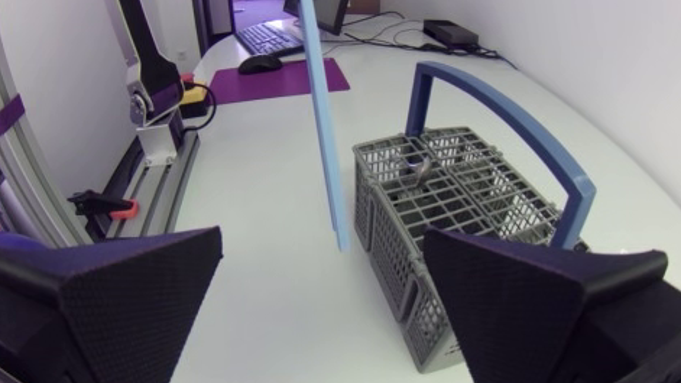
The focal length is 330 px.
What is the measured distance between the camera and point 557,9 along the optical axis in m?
0.630

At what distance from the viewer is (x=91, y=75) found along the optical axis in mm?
1409

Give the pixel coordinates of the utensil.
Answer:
[318, 81]

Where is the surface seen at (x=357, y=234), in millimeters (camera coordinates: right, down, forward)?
(22, 54, 405)

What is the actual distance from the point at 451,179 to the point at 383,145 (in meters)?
0.089

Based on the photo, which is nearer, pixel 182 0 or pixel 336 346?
pixel 336 346

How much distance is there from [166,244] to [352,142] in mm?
510

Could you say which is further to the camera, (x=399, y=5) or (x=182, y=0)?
(x=182, y=0)

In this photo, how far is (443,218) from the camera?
25.8cm

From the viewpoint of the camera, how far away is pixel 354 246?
391 millimetres

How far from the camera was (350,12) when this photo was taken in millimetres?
2083

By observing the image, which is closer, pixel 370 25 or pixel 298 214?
pixel 298 214

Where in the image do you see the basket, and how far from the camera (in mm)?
(456, 198), 271 mm

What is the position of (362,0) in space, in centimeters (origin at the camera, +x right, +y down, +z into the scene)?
(16.5, -132.7, 202.3)

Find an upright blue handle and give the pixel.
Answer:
(528, 125)

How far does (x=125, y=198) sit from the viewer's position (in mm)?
391

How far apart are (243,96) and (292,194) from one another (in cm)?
37.7

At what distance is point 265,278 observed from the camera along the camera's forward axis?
0.356 m

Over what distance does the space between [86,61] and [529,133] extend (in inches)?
80.68

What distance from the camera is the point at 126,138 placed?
6.045 ft
